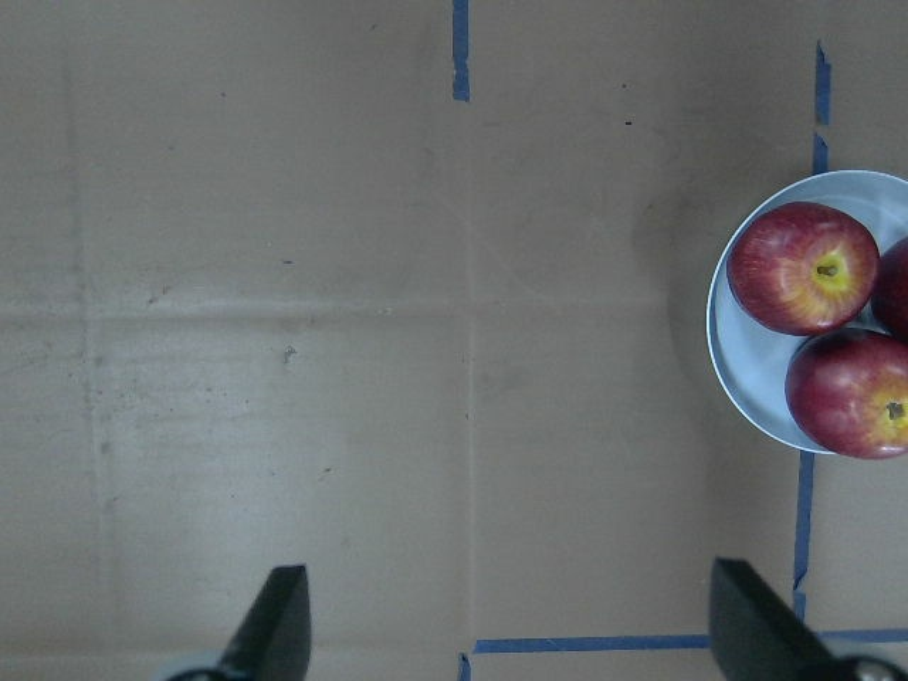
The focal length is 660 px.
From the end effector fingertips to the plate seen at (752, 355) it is 33.2 cm.
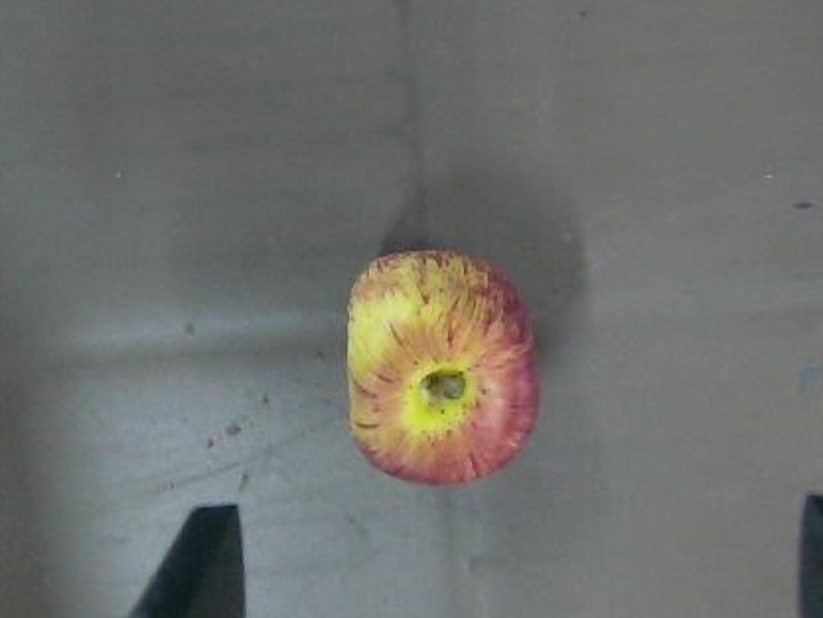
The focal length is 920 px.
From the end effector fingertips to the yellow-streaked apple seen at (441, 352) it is 9.6 cm.
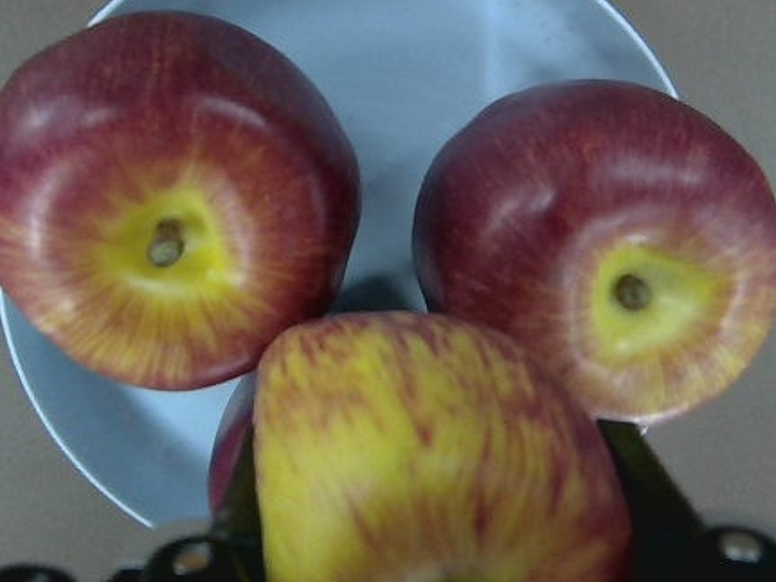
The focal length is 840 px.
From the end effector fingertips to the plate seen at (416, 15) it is 10.8 cm.
